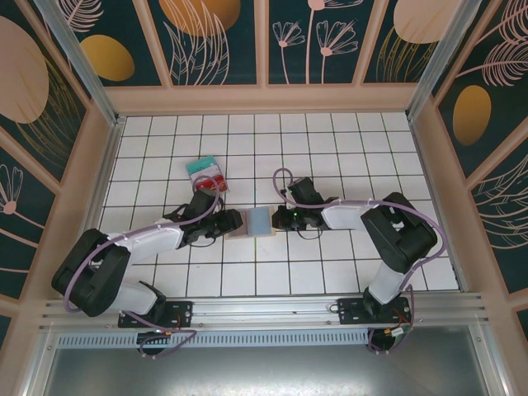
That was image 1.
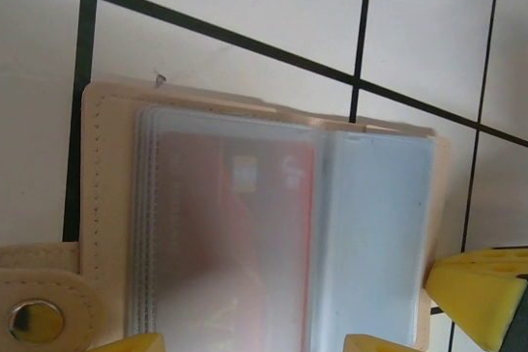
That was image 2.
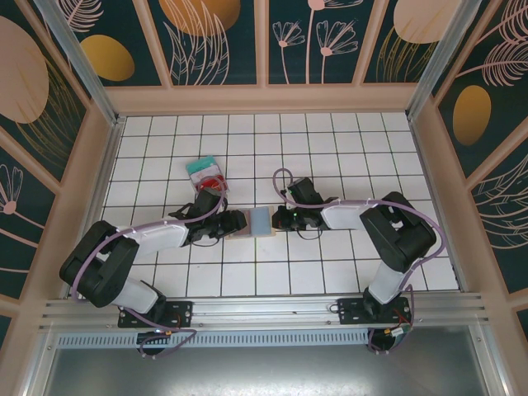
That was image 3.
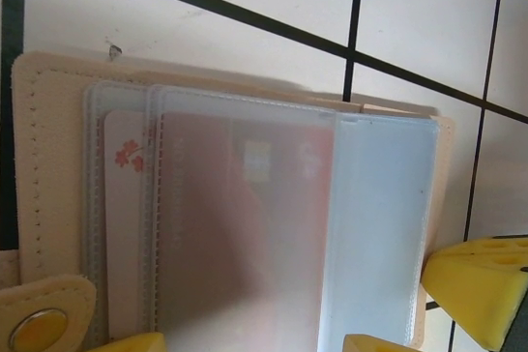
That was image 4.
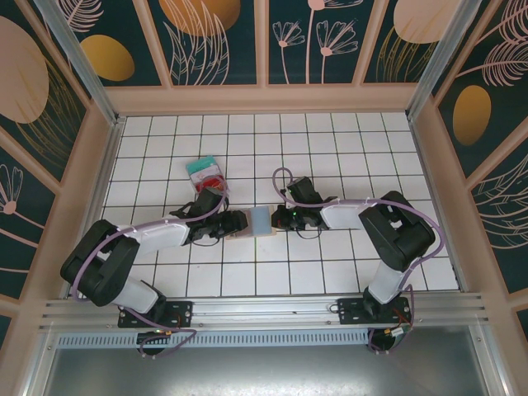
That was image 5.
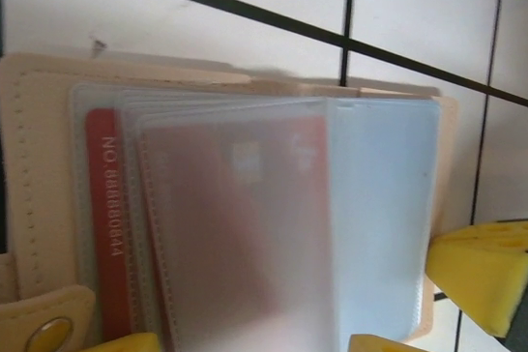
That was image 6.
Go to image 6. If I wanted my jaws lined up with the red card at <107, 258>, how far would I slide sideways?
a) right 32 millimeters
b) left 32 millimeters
b
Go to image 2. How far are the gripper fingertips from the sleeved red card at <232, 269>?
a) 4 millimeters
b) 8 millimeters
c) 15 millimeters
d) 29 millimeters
d
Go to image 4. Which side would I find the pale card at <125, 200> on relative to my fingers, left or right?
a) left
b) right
a
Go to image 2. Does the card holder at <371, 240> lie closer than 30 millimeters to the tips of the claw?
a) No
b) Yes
a
